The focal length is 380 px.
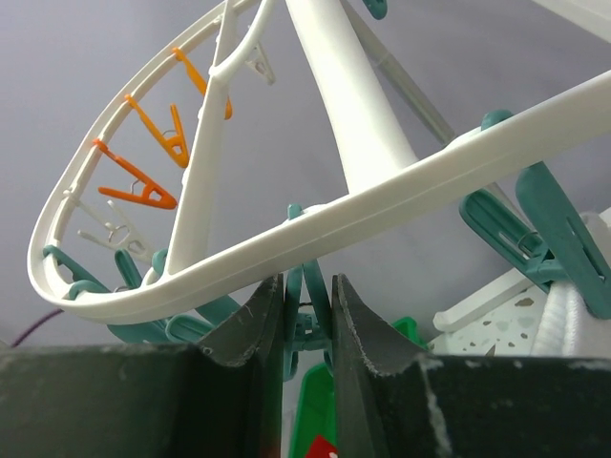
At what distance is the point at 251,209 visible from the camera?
0.571 metres

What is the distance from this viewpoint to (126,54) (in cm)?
48.5

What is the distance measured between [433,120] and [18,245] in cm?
66.4

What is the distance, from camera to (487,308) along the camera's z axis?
1.857 feet

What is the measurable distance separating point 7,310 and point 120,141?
40.6cm

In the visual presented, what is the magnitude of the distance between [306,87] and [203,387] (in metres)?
0.505

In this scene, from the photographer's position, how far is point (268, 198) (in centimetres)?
56.4

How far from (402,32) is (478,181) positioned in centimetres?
43.8

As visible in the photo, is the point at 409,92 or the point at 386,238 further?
the point at 386,238

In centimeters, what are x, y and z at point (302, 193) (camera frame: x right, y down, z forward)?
(-1.6, -6.1, 55.7)

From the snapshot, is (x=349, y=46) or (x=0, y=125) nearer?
(x=349, y=46)

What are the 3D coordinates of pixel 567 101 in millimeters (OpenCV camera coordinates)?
(61, -32, 89)

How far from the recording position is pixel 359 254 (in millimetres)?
597

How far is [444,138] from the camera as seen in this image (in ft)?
1.454

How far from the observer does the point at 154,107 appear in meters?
0.508

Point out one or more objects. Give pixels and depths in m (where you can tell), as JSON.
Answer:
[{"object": "hanger", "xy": [381, 205]}, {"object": "teal clip", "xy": [294, 286], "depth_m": 0.127}]

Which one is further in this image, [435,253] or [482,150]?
[435,253]

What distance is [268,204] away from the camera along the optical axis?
567mm
